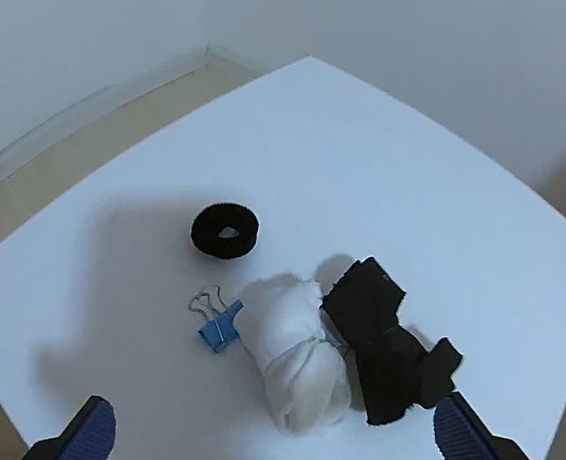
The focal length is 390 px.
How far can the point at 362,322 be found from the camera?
6.75 inches

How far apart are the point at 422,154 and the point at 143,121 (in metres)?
0.975

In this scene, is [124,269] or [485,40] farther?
[485,40]

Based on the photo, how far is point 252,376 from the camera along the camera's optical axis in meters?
0.180

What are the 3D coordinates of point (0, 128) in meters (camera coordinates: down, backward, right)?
(-0.314, -0.842, -0.765)

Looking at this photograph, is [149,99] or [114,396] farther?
[149,99]

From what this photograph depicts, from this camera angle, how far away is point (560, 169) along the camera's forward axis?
71.1 cm

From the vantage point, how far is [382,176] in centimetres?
27.8

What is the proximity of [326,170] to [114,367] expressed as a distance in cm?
18.9

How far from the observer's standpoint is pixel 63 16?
802 millimetres

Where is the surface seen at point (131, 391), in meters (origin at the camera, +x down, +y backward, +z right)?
(0.077, -0.168, -0.075)

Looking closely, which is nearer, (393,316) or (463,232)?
(393,316)

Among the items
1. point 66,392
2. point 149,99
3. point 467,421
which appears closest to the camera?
point 467,421

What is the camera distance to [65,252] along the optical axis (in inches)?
8.37

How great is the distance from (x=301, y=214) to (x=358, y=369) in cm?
10.9

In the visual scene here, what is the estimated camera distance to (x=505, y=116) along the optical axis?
0.748 meters

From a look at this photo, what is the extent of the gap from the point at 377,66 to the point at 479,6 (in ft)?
1.056

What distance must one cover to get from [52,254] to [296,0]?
3.213ft

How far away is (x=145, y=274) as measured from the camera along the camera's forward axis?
209 millimetres

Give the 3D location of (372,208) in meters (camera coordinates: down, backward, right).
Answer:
(-0.015, -0.257, 0.059)

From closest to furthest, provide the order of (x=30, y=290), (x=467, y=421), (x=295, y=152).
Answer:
1. (x=467, y=421)
2. (x=30, y=290)
3. (x=295, y=152)

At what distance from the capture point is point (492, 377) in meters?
0.190

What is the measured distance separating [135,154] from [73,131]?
0.977 metres
